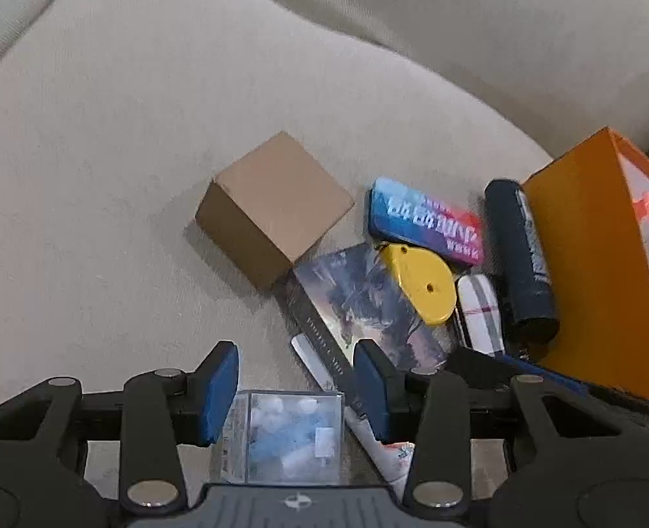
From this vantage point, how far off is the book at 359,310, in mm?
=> 255
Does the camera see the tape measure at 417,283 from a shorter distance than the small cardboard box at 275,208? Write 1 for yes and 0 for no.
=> 0
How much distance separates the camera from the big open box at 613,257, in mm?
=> 292
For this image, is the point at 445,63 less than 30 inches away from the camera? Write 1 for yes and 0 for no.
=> 1
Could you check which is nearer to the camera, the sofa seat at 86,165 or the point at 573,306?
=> sofa seat at 86,165
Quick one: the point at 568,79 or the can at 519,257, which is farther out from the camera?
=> point at 568,79
